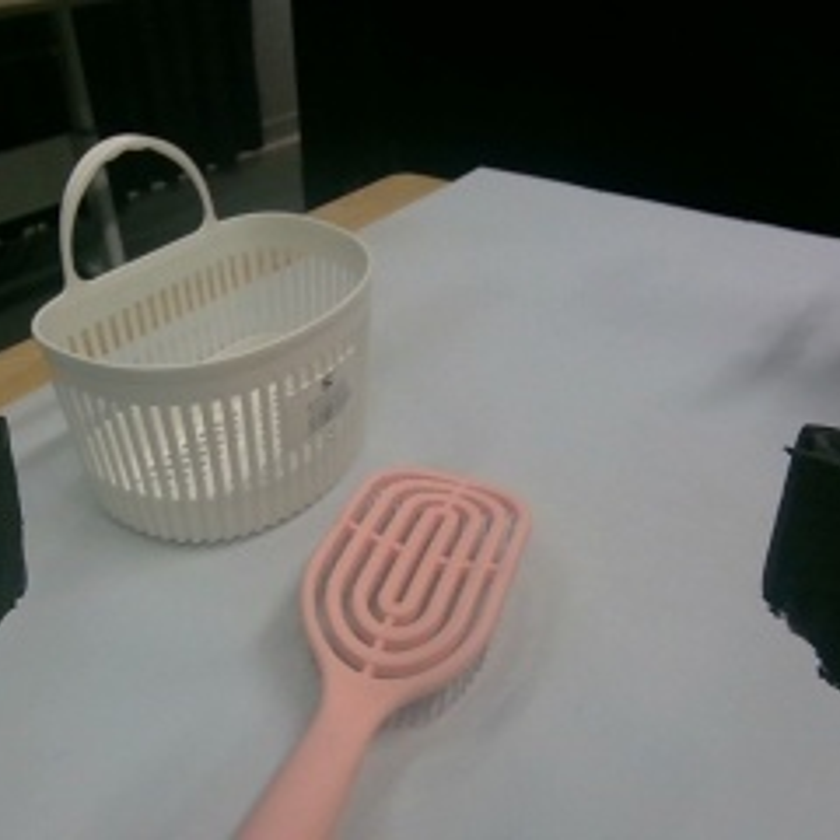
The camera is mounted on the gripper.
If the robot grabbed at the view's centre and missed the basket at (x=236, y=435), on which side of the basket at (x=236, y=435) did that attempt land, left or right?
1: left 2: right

2

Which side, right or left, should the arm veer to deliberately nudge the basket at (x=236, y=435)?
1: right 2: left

2

